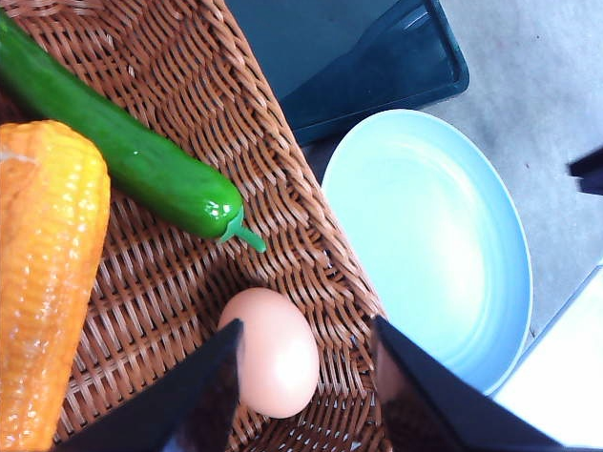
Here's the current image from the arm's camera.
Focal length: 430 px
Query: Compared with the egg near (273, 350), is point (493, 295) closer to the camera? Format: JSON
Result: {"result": false}
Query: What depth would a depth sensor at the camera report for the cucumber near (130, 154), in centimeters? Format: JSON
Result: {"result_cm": 19.2}
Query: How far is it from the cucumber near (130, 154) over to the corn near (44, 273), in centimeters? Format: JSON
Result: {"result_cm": 6.4}
